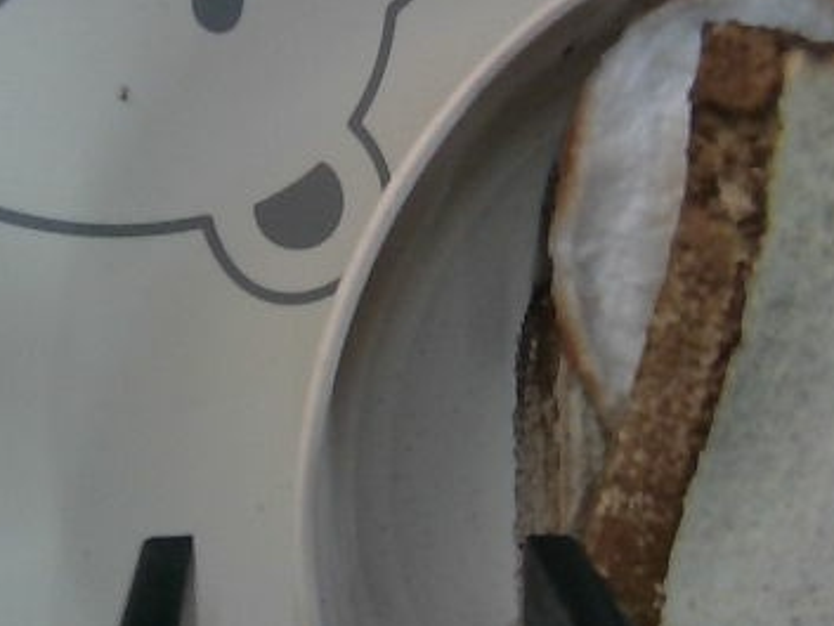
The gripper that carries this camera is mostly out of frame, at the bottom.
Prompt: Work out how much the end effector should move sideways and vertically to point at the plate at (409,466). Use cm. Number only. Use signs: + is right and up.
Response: 1.3, 0.5

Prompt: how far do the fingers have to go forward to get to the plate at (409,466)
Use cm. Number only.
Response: 4.5

